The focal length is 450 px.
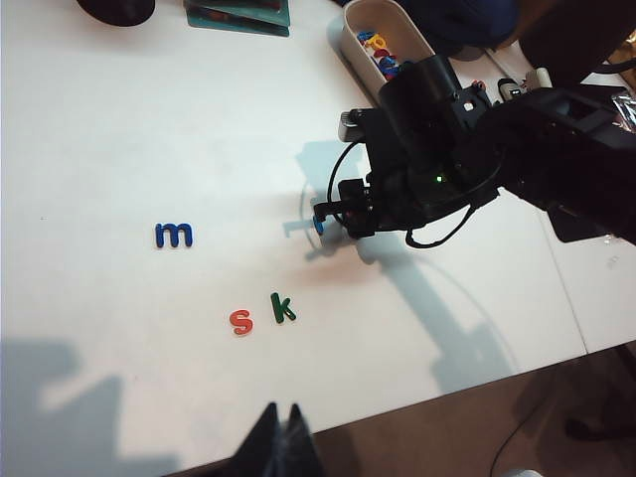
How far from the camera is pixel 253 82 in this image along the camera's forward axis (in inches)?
21.68

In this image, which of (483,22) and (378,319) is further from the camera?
(483,22)

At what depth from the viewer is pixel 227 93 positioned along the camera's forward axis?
0.531 meters

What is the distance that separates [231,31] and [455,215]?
1.225 ft

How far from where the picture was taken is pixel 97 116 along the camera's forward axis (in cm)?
46.1

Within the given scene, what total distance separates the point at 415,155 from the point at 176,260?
0.251 metres

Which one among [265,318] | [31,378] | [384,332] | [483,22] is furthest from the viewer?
[483,22]

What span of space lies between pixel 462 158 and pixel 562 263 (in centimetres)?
44.3

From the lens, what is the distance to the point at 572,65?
2.565 ft

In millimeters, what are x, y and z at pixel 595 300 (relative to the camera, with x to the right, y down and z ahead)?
(393, 89, 663)

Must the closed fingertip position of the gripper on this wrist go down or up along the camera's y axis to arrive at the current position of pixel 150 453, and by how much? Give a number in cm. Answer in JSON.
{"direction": "down", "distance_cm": 14.2}

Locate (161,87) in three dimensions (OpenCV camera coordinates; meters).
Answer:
(-0.182, -0.167, 0.500)

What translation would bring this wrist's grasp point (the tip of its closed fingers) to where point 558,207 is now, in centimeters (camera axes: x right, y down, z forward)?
(15.3, -5.8, 18.5)

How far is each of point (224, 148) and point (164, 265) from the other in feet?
0.493

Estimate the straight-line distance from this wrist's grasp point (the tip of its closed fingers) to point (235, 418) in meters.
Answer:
0.354

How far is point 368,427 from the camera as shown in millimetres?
1283

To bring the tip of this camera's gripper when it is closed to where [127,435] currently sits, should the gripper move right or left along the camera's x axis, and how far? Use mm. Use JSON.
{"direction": "left", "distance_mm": 157}

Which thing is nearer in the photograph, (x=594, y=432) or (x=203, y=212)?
(x=203, y=212)

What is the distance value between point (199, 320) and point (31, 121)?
0.818ft

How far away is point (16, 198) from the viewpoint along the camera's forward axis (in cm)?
40.6

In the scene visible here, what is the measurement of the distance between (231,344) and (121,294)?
11.0cm

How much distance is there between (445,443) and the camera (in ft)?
4.466

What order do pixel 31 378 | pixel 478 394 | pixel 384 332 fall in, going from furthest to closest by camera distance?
pixel 478 394 > pixel 384 332 > pixel 31 378

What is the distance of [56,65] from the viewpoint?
1.514 ft

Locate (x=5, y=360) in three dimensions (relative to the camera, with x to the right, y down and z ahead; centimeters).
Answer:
(-25.9, 9.7, 36.4)

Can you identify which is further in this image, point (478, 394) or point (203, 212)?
point (478, 394)

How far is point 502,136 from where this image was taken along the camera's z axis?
0.921 feet
